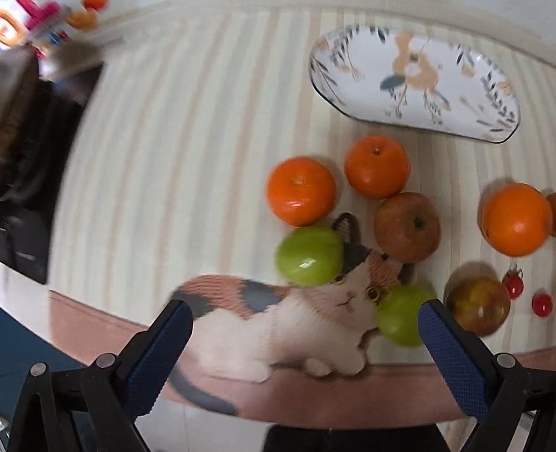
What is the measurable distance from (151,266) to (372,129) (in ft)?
0.975

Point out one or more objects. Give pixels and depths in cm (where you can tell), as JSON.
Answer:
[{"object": "counter mat", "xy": [193, 139], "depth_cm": 31.8}, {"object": "larger orange", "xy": [516, 218], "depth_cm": 19.6}, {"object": "apple", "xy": [408, 226], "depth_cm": 21.8}, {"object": "plate", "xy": [416, 80], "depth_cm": 28.5}, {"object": "stove", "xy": [20, 184]}]

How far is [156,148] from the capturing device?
324 millimetres

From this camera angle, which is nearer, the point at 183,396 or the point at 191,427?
the point at 183,396

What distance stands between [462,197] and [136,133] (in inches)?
16.46

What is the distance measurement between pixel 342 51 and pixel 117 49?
15.87 inches

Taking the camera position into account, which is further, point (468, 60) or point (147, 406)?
point (468, 60)

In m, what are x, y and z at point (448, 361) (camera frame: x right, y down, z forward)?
(0.061, 0.051, 0.080)

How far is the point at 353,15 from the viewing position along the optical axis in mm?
322

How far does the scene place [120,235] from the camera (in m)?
0.313

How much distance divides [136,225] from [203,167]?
0.359 feet

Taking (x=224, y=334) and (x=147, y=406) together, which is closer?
(x=147, y=406)

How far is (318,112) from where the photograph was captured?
30.0cm

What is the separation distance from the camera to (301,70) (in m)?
0.314

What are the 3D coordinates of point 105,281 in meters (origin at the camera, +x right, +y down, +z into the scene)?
(-0.223, 0.072, 0.307)

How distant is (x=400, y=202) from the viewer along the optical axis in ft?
0.763

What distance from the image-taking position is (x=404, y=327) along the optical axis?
21.6 cm

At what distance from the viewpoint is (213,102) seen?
1.059 ft
